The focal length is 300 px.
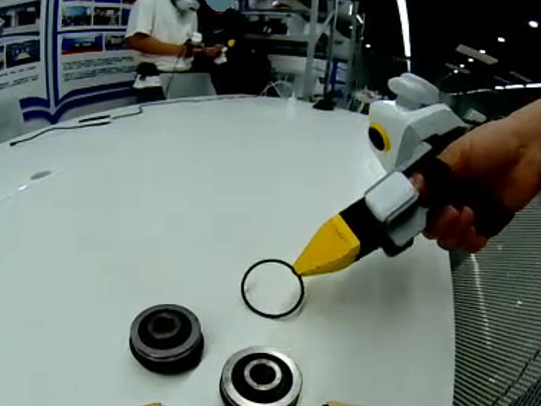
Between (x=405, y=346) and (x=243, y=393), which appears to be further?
(x=405, y=346)

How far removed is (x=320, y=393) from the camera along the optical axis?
14.5 centimetres

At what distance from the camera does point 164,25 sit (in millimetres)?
1347

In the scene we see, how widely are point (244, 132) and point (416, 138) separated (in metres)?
0.551

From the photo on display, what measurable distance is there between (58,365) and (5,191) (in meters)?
0.392

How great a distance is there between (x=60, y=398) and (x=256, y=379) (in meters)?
0.114

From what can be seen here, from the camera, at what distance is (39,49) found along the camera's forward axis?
1.502m

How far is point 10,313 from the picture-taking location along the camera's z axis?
0.515 feet

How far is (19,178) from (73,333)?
418 mm

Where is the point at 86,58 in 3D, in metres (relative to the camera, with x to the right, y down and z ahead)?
(-1.383, -1.247, 1.914)

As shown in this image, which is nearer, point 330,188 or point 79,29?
point 330,188

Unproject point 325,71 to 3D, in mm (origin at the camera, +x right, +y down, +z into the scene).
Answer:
(603, -1450, 3059)

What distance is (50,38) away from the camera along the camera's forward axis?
154.9cm

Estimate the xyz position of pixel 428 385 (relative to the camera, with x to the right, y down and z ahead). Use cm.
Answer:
(10.8, 11.1, 15.3)

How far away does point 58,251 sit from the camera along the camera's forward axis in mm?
234

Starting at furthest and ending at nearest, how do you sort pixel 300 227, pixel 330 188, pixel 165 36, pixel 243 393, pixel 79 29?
pixel 79 29 > pixel 165 36 > pixel 330 188 > pixel 300 227 > pixel 243 393

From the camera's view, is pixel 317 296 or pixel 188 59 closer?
pixel 317 296

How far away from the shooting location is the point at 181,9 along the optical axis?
138.0 cm

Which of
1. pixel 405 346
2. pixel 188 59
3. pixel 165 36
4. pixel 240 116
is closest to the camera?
pixel 405 346

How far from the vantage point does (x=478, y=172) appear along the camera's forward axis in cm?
17.7

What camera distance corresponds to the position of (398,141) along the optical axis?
0.712 feet

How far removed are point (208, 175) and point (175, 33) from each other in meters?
1.379

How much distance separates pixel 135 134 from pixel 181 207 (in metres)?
0.426
